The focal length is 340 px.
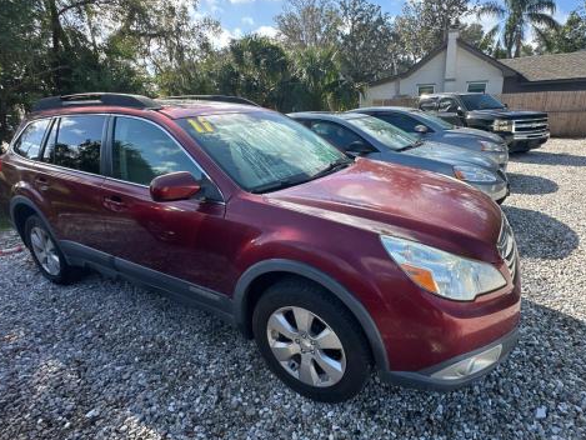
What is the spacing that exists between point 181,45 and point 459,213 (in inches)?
541

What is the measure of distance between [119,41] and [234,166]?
10.7m

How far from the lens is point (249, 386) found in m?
2.37

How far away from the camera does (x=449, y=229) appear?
6.08 feet

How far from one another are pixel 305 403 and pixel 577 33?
4569 centimetres

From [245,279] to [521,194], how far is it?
19.6 ft

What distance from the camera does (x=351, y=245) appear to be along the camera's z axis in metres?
1.78

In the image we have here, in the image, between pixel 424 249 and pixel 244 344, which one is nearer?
pixel 424 249

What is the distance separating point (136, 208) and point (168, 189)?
65cm

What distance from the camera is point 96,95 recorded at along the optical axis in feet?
10.6

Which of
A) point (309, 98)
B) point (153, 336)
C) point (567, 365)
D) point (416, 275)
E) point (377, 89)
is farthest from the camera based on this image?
point (377, 89)

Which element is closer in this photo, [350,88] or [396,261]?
[396,261]

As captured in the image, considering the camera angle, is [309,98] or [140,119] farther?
[309,98]

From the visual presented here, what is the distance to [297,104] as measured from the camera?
14675 millimetres

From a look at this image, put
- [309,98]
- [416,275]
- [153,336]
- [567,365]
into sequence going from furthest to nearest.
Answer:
[309,98] → [153,336] → [567,365] → [416,275]

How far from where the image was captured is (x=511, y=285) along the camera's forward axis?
6.13 feet

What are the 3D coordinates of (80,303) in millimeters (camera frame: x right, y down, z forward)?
(-2038, 798, 3566)

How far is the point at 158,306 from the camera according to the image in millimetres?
3346

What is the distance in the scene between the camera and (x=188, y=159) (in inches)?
95.1

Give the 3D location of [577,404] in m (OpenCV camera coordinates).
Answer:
(1.71, 1.11, 1.97)

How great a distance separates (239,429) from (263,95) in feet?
47.5

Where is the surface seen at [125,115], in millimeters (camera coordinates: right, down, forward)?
(-1311, -833, 2829)

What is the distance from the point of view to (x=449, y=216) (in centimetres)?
198
